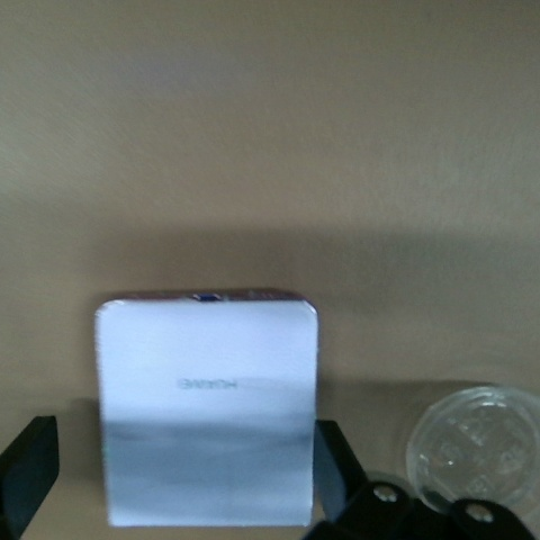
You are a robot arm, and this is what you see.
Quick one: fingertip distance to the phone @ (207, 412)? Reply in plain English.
1.7 cm.
